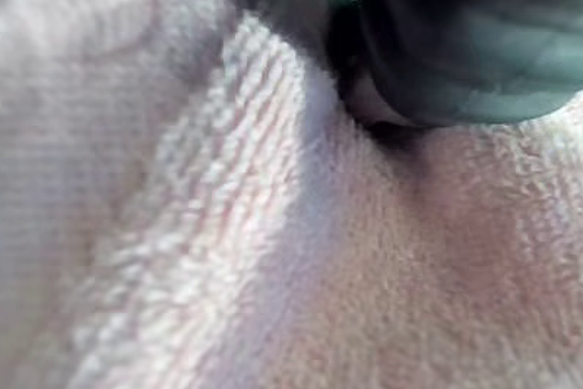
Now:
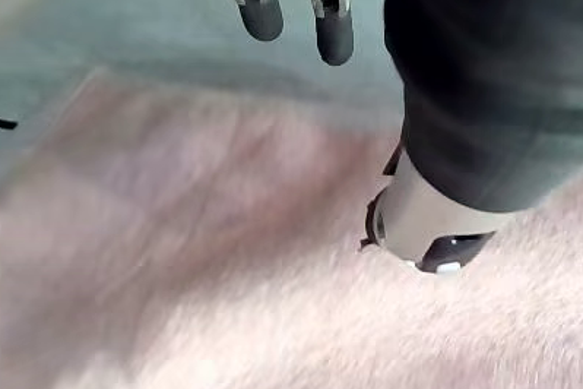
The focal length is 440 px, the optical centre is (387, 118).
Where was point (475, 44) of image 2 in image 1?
on the gripper
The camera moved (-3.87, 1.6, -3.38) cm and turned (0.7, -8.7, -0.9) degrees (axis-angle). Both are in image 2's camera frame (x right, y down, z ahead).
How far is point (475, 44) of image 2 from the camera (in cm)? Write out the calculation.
Same point in image 1: it moves with the camera, so can't triangulate
Estimated depth ≈ 6.5 cm
